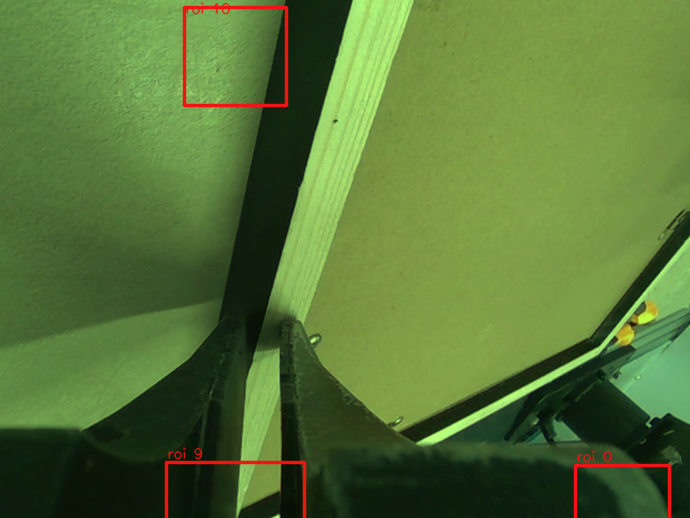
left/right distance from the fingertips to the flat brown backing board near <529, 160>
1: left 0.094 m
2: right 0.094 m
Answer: 2
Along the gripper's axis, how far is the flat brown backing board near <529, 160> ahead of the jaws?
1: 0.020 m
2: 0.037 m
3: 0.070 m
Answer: 3
